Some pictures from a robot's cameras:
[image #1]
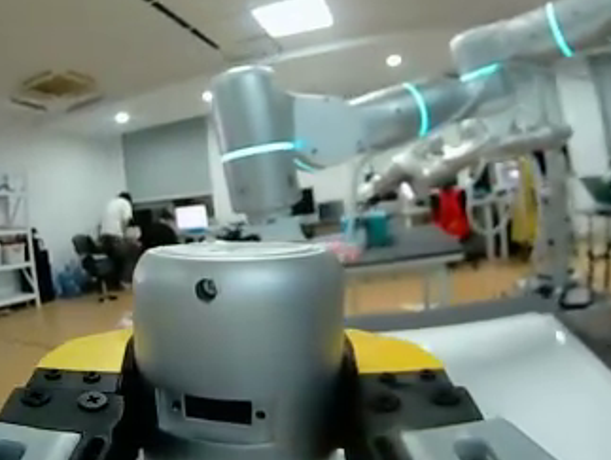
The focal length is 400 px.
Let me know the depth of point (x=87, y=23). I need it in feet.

About 8.3 ft from the camera.

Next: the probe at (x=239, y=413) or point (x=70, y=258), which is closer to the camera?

The probe at (x=239, y=413), by the look of it.

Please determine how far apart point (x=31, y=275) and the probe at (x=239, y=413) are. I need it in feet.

They're about 17.5 ft apart.

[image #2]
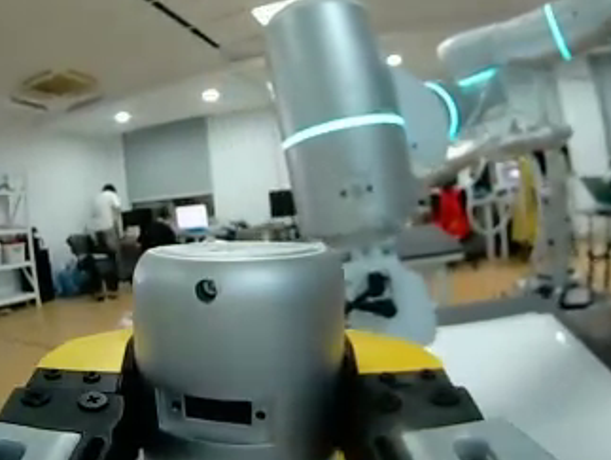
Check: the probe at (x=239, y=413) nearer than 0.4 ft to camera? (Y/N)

Y

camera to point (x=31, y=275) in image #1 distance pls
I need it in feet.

Somewhere near 13.6 ft.

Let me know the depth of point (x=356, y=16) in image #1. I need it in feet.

About 10.8 ft.

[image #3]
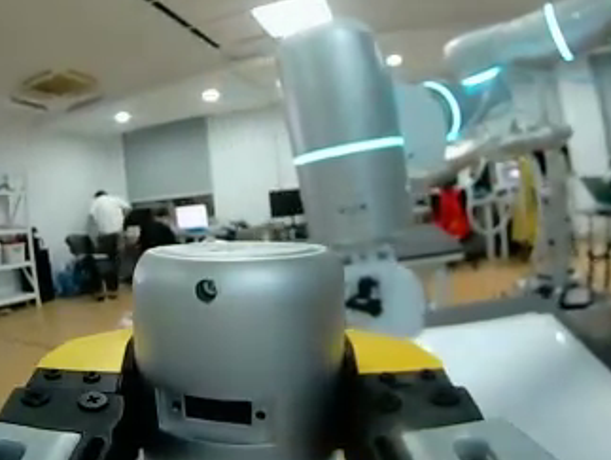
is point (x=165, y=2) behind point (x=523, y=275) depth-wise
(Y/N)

N

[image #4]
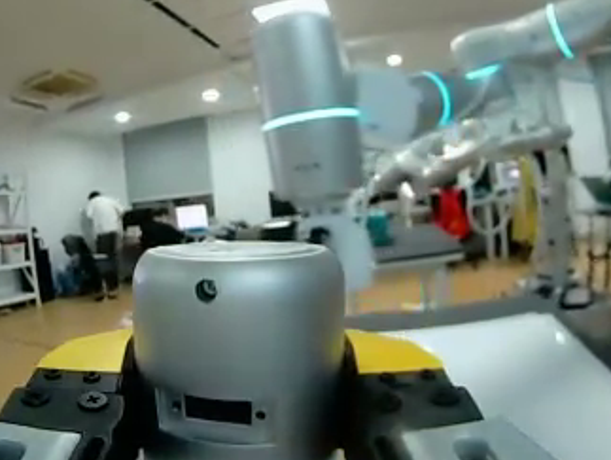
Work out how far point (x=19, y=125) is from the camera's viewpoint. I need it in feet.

The depth is 13.5 ft.

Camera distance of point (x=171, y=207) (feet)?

I'd say 17.3 ft.

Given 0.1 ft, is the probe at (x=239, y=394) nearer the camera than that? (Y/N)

N

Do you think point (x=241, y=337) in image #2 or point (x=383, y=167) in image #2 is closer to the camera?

Point (x=241, y=337) in image #2 is closer.

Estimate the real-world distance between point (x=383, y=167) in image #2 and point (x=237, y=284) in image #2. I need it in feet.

Somewhere around 0.7 ft.

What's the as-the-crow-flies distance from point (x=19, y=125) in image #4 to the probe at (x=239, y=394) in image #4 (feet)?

Estimated: 18.4 ft.

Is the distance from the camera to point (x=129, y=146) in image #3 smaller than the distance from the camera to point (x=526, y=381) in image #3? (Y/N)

N

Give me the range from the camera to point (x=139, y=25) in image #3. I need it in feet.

That's 9.2 ft.

